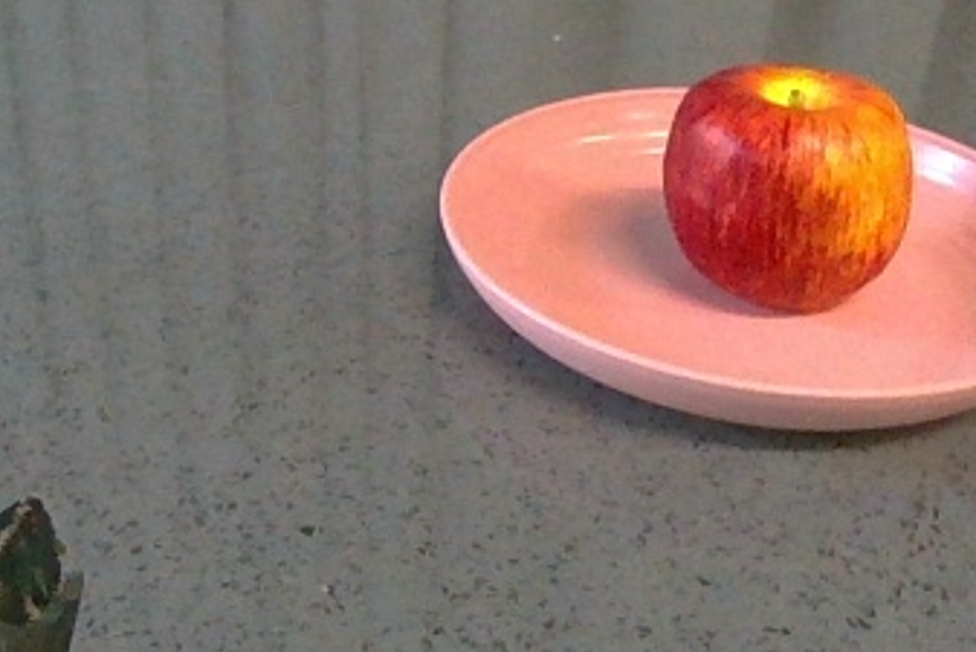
Q: I'm aiming for the apple seen at (789, 181): left or right from here?
A: right
